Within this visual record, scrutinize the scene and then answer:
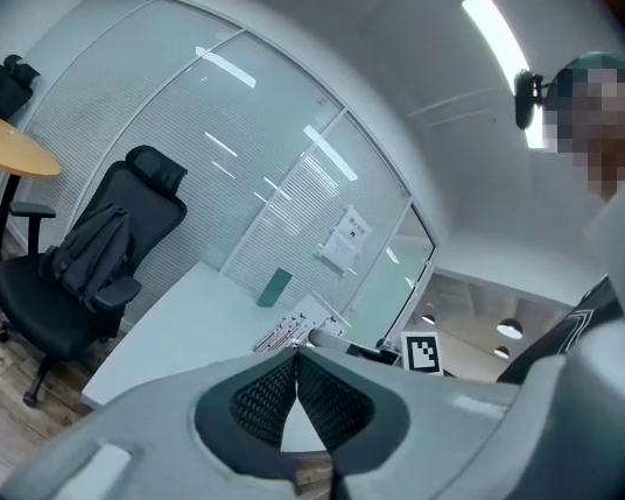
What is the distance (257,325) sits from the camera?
0.712 meters

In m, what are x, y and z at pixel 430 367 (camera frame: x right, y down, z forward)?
(0.157, 0.150, 0.180)

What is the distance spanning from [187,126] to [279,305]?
139.0 cm

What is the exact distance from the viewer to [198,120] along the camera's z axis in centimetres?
88.0

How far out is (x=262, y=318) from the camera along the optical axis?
0.826 metres

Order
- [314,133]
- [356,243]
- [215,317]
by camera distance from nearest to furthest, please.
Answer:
[215,317]
[314,133]
[356,243]

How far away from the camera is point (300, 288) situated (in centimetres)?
133.1

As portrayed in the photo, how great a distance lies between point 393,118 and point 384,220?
1141mm

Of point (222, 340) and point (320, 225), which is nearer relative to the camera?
point (222, 340)

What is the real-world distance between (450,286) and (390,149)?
4.261 m

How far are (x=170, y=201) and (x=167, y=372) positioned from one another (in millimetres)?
830

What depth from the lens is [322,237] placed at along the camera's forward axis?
136.1 cm

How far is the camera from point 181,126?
2.745 ft

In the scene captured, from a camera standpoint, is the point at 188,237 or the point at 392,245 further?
the point at 392,245

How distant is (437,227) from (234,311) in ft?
8.164

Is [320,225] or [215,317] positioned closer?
[215,317]

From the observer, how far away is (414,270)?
6.634ft

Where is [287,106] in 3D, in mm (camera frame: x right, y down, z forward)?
(-171, -1081, 1119)

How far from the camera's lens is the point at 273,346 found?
246mm

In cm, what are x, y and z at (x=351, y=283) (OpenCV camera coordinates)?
(35.3, 30.2, 155.3)

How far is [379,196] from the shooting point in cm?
157.3

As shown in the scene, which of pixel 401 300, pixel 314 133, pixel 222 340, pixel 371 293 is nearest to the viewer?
pixel 222 340

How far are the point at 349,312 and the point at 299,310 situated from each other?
4.832 ft
